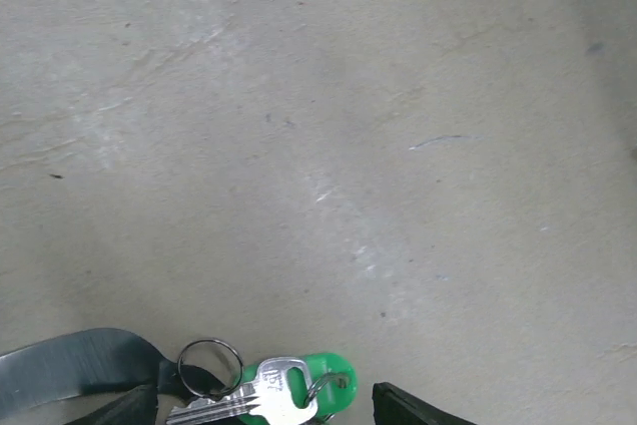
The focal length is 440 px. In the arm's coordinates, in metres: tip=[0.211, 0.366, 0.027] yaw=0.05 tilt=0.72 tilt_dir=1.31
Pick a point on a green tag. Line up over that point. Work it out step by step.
Green tag: pixel (325, 363)
Going straight down, the gripper lands at: (260, 312)
Gap right in the image ≈ 0.020 m
Gap up in the image ≈ -0.016 m
Image right, in the arm's axes = (cos(yaw), sin(yaw)) = (cos(0.05), sin(0.05)) = (0.999, 0.050)
Image up, in the arm's axes = (-sin(yaw), cos(yaw)) = (-0.050, 0.999)
Move = gap right * image right + gap up * image up = 0.020 * (0.999, 0.050) + (-0.016) * (-0.050, 0.999) = (0.021, -0.015) m
Target = tip + move = (0.211, 0.366) + (0.021, -0.015) = (0.232, 0.351) m
Distance to move = sqrt(0.021^2 + (-0.015)^2) = 0.026 m
Lined up to begin with (within 0.02 m)? 0.026 >= 0.02, so no
